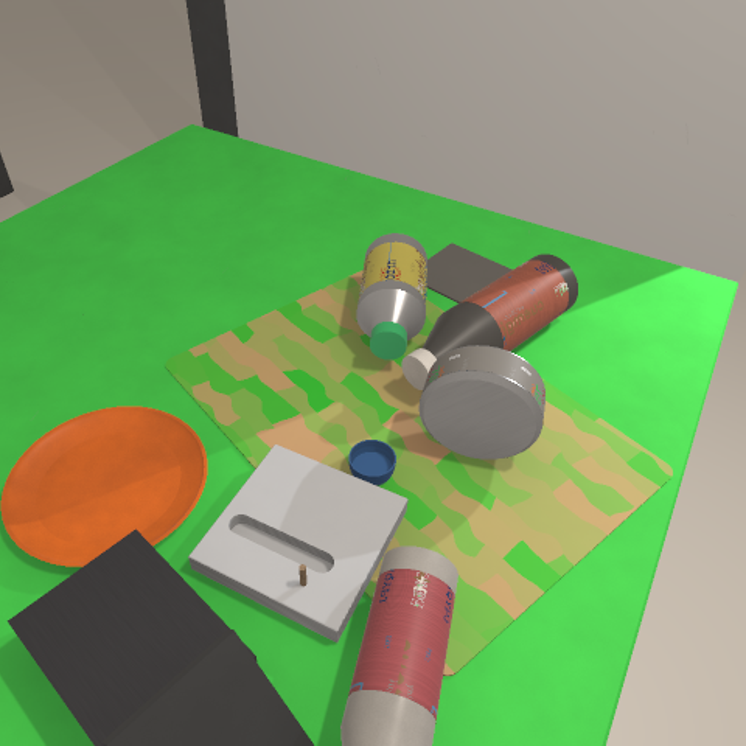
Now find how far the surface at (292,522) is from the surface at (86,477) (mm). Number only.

157

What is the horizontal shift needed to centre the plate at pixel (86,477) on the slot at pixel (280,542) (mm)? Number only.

136

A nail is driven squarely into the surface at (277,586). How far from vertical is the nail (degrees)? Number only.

0

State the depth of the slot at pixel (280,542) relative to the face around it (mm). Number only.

10

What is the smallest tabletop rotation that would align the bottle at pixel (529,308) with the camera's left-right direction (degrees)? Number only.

44

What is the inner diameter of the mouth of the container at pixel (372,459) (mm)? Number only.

32

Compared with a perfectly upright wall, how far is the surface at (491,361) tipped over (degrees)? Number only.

90

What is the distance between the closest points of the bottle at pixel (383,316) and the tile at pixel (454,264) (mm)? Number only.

12

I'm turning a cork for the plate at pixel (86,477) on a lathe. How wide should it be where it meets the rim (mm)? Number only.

132

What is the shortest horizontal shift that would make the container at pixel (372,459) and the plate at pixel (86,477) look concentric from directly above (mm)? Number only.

185

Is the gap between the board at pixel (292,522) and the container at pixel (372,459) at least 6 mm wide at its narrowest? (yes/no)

No

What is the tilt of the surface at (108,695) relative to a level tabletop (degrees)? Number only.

0

